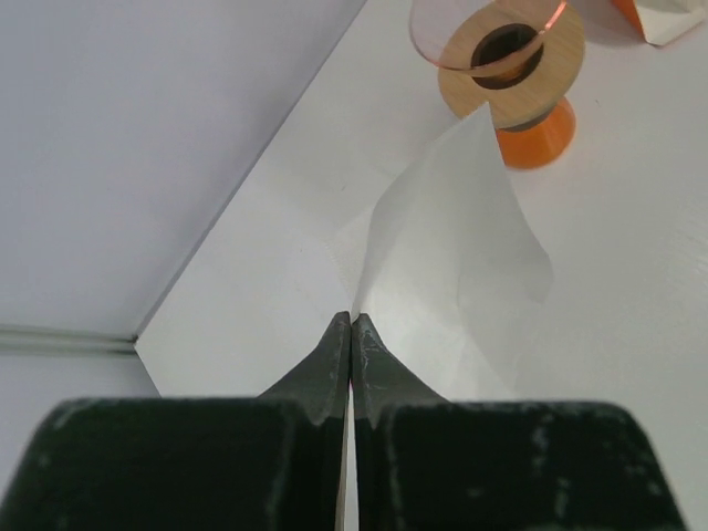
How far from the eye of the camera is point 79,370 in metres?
0.68

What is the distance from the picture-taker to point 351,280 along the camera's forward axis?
56.4 centimetres

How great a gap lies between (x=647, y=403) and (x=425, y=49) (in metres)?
0.36

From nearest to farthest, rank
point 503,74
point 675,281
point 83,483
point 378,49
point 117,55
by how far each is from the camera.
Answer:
1. point 83,483
2. point 503,74
3. point 675,281
4. point 117,55
5. point 378,49

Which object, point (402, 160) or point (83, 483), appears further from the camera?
point (402, 160)

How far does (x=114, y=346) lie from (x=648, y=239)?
0.81 m

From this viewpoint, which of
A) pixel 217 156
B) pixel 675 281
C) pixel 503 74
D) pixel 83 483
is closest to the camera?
pixel 83 483

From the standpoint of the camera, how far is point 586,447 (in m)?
0.03

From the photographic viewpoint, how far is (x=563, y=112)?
434mm

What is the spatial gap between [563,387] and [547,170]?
0.744 ft

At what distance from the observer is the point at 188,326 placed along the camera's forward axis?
700 mm

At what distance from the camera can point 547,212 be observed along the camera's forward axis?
45.6cm

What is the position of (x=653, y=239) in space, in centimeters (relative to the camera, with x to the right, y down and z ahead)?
(27.8, -2.7, 40.3)

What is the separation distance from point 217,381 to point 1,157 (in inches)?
15.32

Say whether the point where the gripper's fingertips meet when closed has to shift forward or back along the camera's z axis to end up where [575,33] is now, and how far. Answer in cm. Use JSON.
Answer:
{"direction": "forward", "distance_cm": 19.0}

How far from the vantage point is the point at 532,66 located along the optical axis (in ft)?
1.15

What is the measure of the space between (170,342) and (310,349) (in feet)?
0.94

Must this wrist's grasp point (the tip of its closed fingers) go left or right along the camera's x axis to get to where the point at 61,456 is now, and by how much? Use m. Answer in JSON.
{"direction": "left", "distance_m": 0.020}

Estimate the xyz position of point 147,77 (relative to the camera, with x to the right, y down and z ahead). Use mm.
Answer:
(-267, -242, 543)

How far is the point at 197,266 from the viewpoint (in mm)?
720

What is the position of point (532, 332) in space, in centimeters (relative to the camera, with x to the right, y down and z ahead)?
(17.8, 6.5, 43.9)

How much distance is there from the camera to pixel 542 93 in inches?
13.51

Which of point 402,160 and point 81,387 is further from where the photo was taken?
point 81,387

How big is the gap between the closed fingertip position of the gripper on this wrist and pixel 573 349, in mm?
348

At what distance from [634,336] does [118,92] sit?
63.5cm

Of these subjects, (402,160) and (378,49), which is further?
(378,49)

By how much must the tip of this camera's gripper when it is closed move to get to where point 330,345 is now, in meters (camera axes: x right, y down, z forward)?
(-0.005, 0.002, -0.038)
